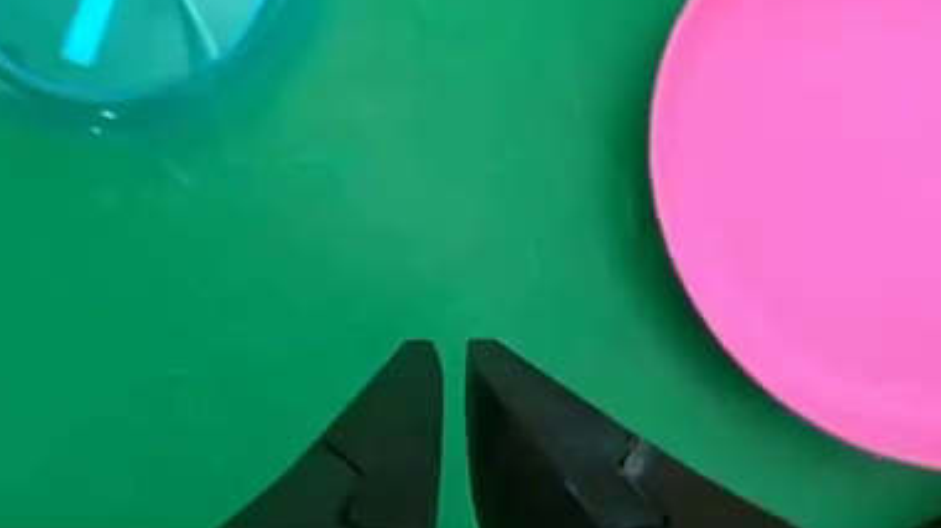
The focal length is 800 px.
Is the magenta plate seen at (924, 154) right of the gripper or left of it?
Right.
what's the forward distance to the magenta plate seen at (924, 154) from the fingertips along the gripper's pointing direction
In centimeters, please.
16.7 centimeters.
